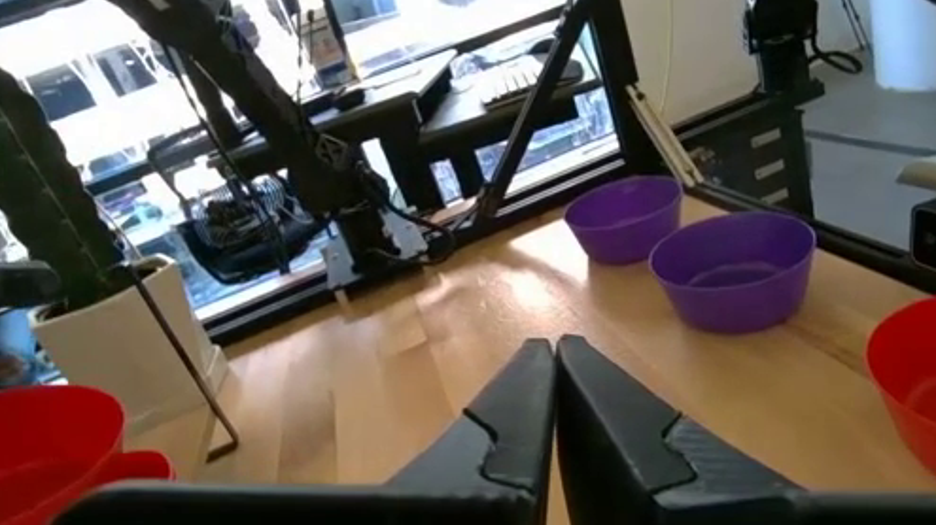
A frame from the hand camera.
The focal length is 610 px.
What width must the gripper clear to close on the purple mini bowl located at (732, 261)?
About 0.114 m across.

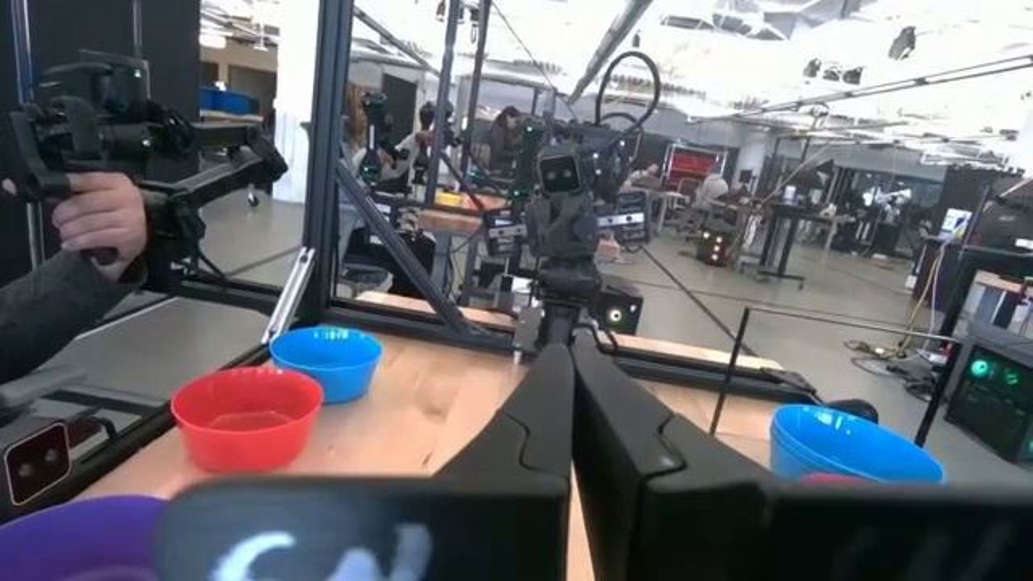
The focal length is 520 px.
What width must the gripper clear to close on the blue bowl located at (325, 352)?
About 0.099 m across.

